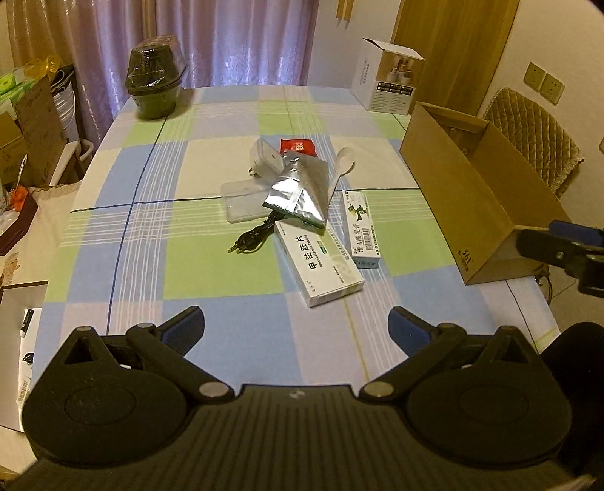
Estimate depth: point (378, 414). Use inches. Around 2.0 inches.
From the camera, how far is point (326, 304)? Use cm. Somewhere near 33.3 centimetres.
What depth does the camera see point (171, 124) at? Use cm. The depth is 54.6 centimetres.
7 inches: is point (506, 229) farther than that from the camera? Yep
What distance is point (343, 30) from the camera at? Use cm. It's about 92.5 centimetres away.
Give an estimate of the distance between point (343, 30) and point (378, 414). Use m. It's about 1.276 metres.
